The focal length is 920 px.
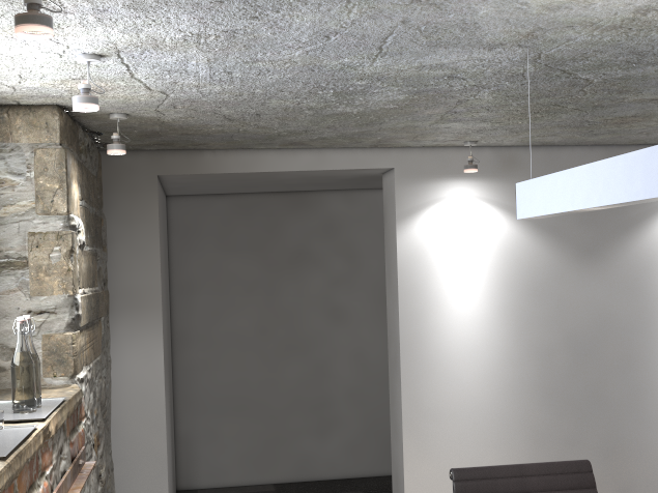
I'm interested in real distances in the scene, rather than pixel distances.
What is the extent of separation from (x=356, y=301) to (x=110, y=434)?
2.21m

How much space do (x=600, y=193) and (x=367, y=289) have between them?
4.26m

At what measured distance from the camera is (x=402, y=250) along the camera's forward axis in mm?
5117

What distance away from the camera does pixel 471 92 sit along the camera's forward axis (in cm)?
354

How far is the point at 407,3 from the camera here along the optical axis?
7.56 feet

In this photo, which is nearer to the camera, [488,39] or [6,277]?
[488,39]

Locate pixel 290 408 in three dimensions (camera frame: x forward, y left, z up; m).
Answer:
(6.37, 0.27, -1.13)

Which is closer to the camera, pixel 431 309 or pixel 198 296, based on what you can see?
pixel 431 309

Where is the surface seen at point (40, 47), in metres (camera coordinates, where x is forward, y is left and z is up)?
(2.65, 0.82, 0.57)

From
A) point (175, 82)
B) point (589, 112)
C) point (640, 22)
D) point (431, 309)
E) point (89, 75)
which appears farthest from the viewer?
point (431, 309)

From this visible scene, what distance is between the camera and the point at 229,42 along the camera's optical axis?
2.66m

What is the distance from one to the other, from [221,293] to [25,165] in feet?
9.52

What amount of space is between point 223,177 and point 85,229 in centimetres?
131

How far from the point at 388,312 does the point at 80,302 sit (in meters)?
2.17

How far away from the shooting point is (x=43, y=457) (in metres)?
2.69

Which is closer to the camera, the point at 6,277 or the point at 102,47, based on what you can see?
the point at 102,47

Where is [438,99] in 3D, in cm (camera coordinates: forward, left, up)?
(367, -44, 58)

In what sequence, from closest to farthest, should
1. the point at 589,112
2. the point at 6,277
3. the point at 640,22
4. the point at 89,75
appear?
1. the point at 640,22
2. the point at 89,75
3. the point at 6,277
4. the point at 589,112

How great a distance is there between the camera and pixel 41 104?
3.53 m

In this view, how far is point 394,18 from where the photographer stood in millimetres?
2439

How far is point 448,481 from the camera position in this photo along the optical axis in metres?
5.12

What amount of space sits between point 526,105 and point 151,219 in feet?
6.95

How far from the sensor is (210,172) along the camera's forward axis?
4975mm
